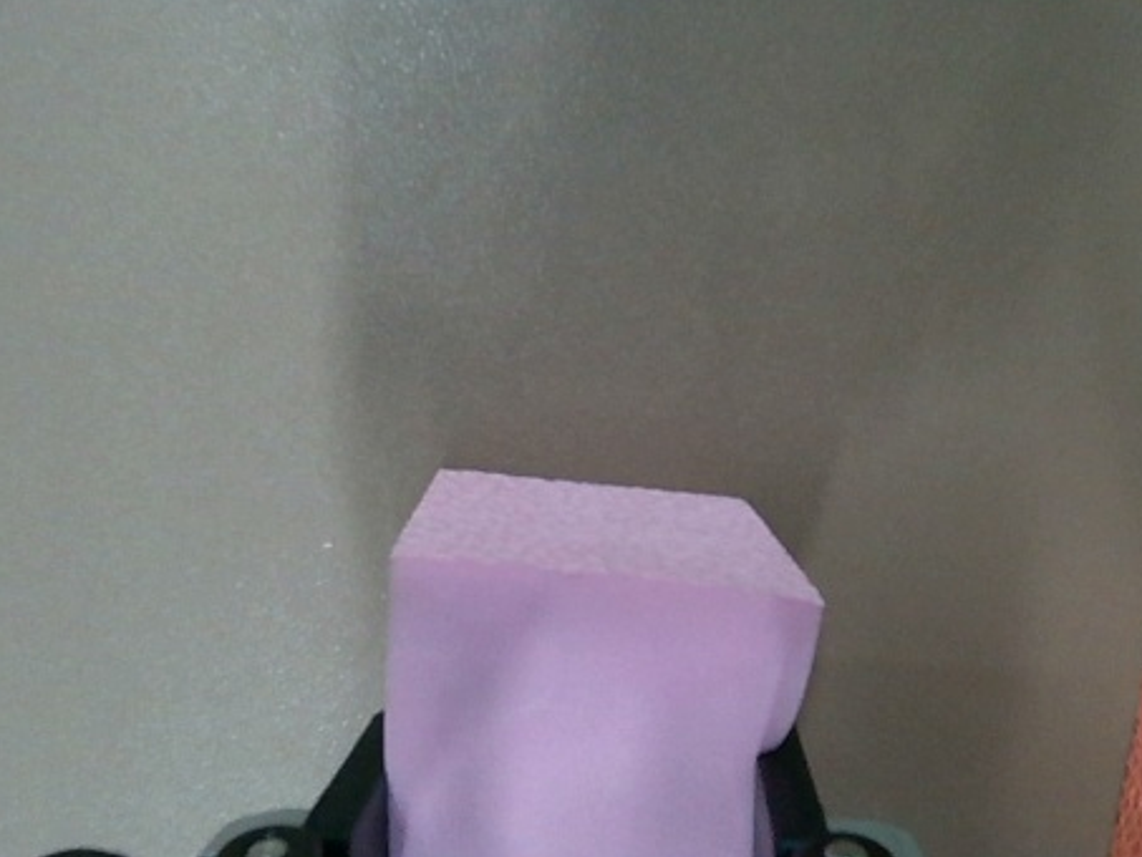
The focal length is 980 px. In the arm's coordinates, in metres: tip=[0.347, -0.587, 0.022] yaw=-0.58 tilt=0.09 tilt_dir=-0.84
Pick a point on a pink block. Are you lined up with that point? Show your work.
Pink block: pixel (588, 696)
Where the gripper would land: (581, 796)
Offset right in the picture ≈ 0.000 m
Offset up in the picture ≈ 0.029 m
Picture right, in the arm's axes = (cos(yaw), sin(yaw)) = (cos(-0.58), sin(-0.58)) = (0.836, -0.548)
Picture up, in the arm's axes = (-sin(yaw), cos(yaw)) = (0.548, 0.836)
Move = offset right · picture right + offset up · picture up = 0.000 · (0.836, -0.548) + 0.029 · (0.548, 0.836) = (0.016, 0.024) m
Target = tip + move = (0.347, -0.587) + (0.016, 0.024) = (0.363, -0.563) m
Distance to move = √(0.016² + 0.024²) = 0.029 m
Lined up (within 0.02 m)? 0.029 ≥ 0.02, so no
